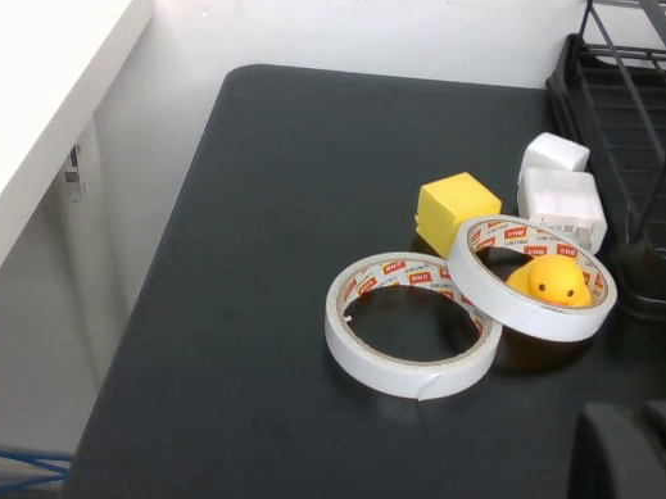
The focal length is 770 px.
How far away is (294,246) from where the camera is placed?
481mm

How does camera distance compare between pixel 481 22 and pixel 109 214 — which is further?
pixel 109 214

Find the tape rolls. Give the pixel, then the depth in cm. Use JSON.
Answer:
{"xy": [412, 323], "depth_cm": 43.4}

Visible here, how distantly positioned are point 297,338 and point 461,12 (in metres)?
0.367

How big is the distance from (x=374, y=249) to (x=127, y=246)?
43.9 centimetres

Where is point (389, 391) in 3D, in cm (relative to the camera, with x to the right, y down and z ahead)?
(2.9, 7.2, 39.2)

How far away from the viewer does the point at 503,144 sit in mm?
596

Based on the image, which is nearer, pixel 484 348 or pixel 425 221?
pixel 484 348

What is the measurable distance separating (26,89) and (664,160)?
415 mm

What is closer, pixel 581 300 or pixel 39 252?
pixel 581 300

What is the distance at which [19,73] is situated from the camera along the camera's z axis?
558 millimetres

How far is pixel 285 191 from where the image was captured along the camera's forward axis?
20.82 inches

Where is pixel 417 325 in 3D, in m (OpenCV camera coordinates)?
(0.047, 0.043, 0.433)

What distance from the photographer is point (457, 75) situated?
2.269 feet

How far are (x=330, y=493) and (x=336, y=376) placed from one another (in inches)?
2.74

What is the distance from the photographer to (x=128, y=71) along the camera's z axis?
71.9 centimetres

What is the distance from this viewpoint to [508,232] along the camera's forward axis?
0.472 m

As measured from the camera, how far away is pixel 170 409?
1.229 feet
